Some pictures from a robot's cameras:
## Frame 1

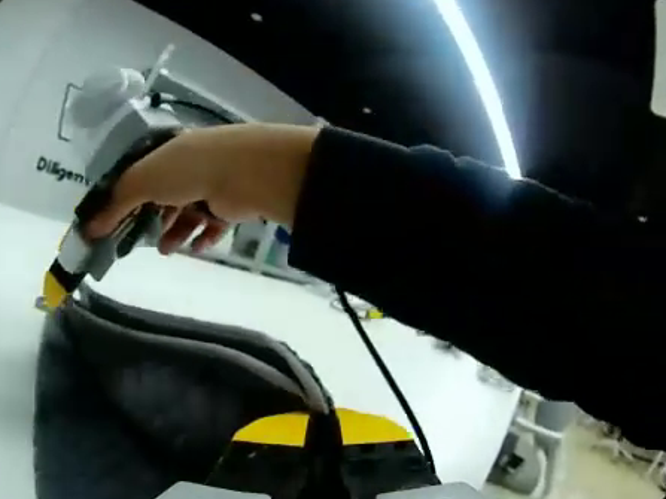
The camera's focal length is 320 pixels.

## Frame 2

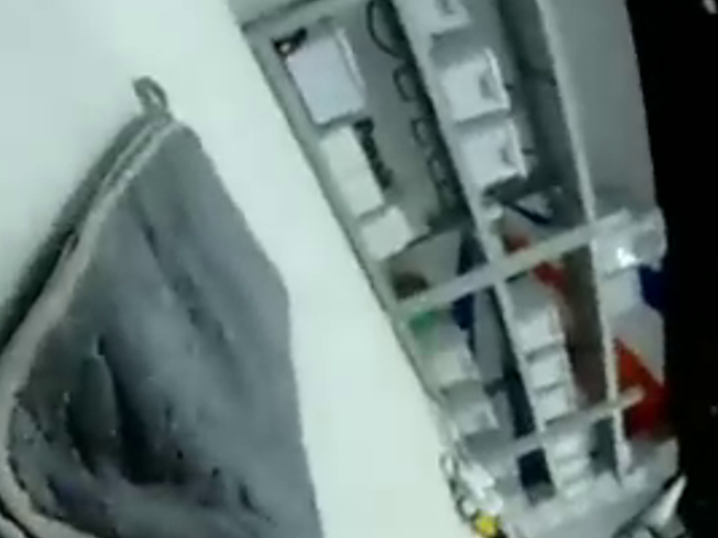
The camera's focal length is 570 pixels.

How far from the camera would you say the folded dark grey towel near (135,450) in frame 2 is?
Roughly 0.14 m
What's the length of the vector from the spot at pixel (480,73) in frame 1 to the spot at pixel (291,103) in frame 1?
Roughly 2.17 m
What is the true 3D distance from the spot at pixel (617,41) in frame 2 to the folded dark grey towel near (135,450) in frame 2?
Roughly 3.44 m
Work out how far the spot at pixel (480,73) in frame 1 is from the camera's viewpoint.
Roughly 1.88 m
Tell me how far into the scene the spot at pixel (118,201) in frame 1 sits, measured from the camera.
Roughly 0.18 m
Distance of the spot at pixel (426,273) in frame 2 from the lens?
Roughly 3.45 m
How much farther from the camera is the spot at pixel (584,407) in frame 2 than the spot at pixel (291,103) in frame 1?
0.59 m
